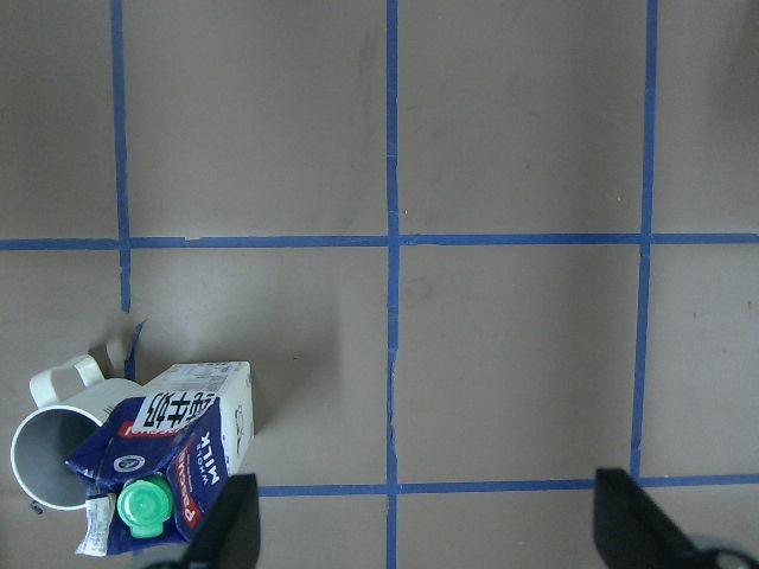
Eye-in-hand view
How far must I push the gripper forward so the fingertips line up with the milk at pixel column 178, row 458? -> Measured along the approach axis, the fingertips are short of the milk at pixel column 178, row 458 by 0.172 m.
Left or right: which way must the jaws travel to line up with the cup at pixel column 48, row 458? -> Horizontally, the cup at pixel column 48, row 458 is offset from the gripper to the left.
left or right of the gripper, the milk at pixel column 178, row 458? -> For alignment with the milk at pixel column 178, row 458, the direction of travel is left.
